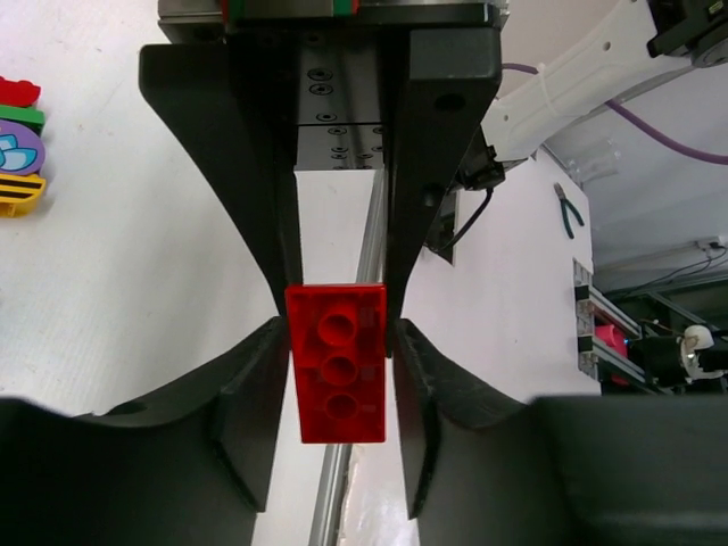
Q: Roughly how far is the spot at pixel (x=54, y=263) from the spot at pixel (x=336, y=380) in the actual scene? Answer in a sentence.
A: The distance is about 273 millimeters.
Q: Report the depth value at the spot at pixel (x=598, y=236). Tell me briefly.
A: About 2380 millimeters from the camera.
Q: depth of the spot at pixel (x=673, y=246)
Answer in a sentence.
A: It's roughly 2321 millimeters from the lens.
